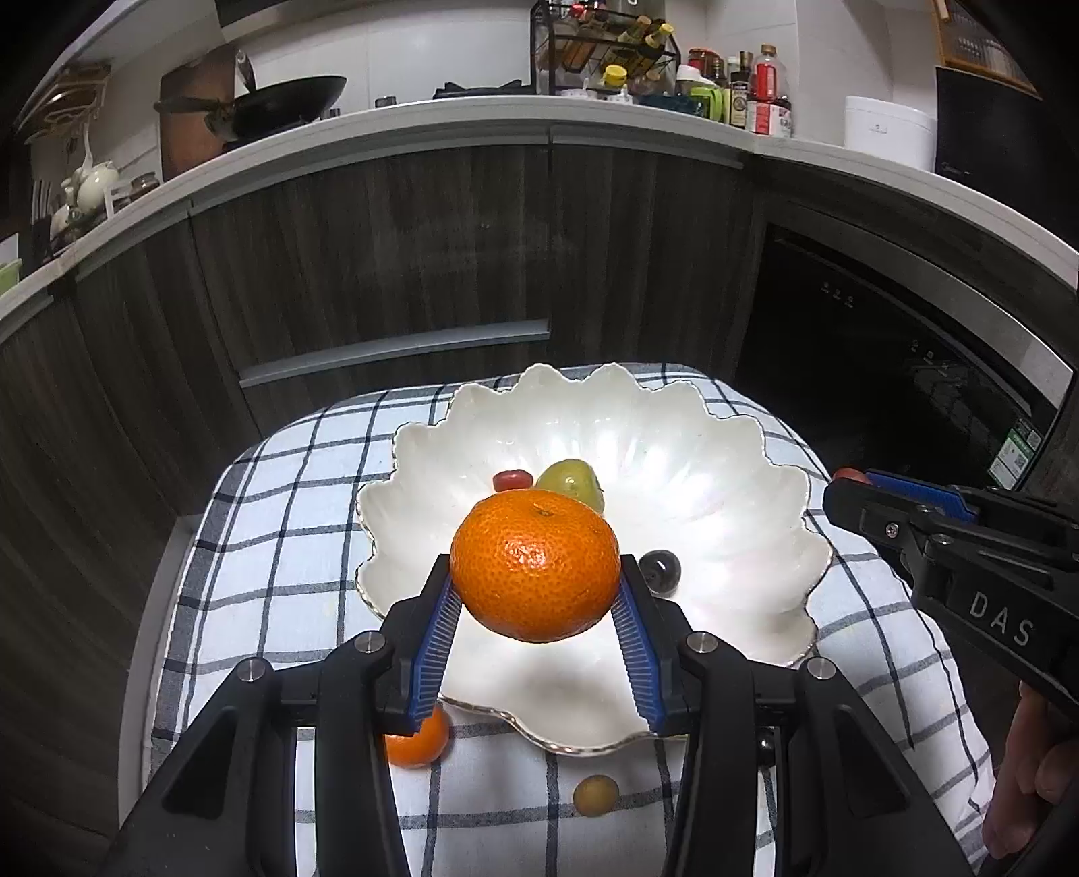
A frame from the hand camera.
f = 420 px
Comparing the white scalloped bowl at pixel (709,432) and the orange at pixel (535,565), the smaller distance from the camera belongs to the orange.
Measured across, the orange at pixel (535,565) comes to 0.04 m.
